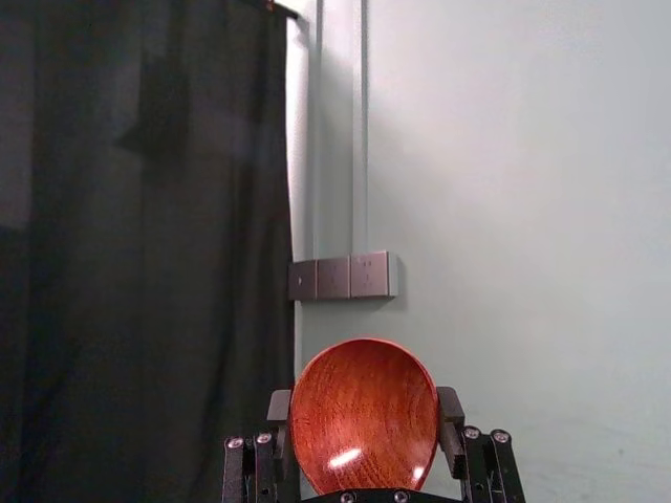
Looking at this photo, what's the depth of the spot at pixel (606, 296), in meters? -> approx. 0.608 m
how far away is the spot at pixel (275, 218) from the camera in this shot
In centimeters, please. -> approx. 97.1 cm
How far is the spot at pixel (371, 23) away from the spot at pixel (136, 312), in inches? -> approx. 31.4 in
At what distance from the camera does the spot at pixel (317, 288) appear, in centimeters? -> approx. 89.7 cm
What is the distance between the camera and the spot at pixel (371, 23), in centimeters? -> approx. 92.3 cm
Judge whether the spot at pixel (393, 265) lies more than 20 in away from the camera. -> yes
